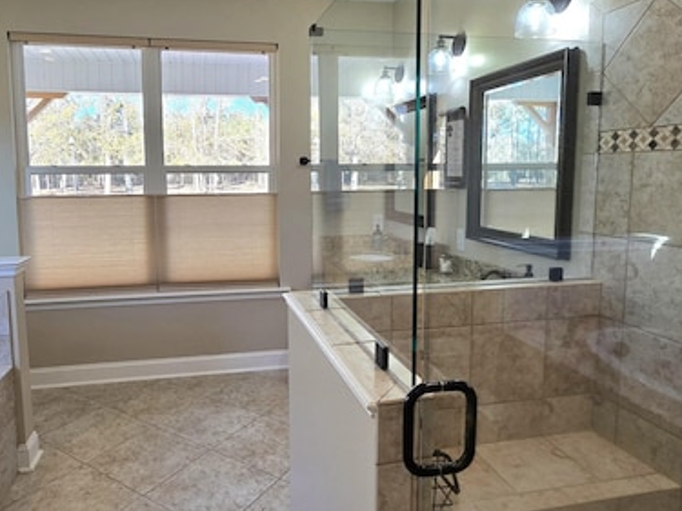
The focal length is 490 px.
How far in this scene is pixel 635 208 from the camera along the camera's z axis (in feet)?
6.33

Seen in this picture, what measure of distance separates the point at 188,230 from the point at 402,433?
2758 millimetres

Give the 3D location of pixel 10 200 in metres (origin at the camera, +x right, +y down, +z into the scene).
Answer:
(-2.21, -0.36, 3.05)

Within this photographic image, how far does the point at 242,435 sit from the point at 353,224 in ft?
4.47

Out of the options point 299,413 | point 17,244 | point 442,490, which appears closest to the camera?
point 442,490

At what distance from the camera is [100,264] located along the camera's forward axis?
3.34 metres

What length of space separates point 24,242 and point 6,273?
3.76ft

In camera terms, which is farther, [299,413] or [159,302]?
[159,302]

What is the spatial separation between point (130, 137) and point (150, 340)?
1453 mm

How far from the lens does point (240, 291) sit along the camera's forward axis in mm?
3569

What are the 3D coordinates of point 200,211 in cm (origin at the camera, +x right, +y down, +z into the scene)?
(-103, -32, 347)

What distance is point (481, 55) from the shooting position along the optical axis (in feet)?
7.81

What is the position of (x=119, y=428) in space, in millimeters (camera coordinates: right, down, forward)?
(-1302, 1003, 2794)

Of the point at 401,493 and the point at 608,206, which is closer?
the point at 401,493

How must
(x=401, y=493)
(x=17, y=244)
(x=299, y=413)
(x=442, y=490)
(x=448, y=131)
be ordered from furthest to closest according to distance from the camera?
(x=17, y=244) → (x=448, y=131) → (x=299, y=413) → (x=442, y=490) → (x=401, y=493)

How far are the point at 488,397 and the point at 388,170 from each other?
1.00 metres

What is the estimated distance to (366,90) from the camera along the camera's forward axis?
2.37 meters

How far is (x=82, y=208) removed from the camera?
3.23 m

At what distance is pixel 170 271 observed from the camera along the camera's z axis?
3.50 m

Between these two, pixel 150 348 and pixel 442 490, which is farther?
pixel 150 348

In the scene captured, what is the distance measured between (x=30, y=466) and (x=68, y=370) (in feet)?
3.31

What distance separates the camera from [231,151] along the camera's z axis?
3.48 m

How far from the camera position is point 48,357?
10.7 ft
